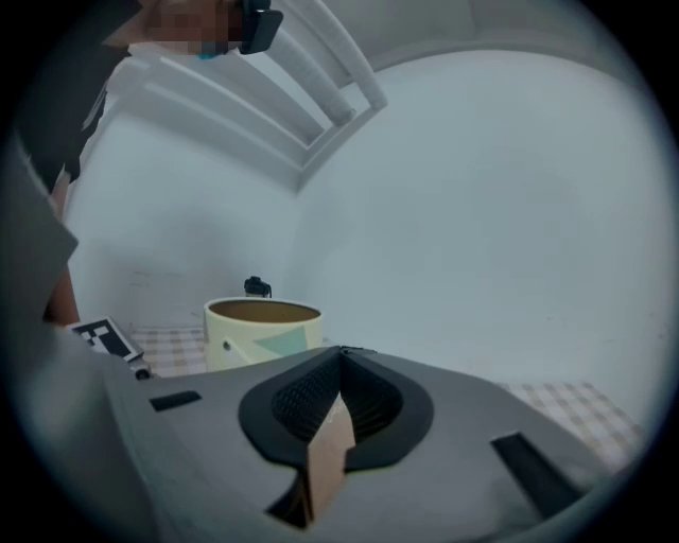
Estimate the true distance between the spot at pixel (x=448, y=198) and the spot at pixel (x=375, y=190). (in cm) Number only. 26.3
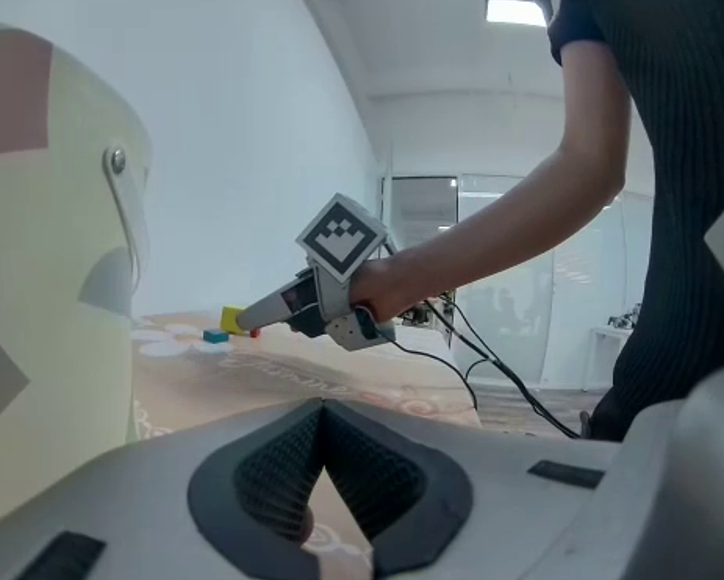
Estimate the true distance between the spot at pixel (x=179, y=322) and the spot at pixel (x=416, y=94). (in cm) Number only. 332.4
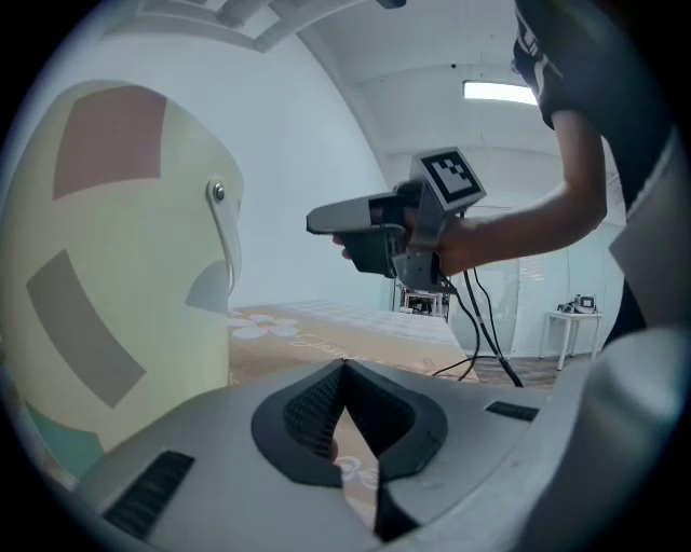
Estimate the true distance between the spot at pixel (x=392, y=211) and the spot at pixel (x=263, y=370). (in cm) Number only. 23.3
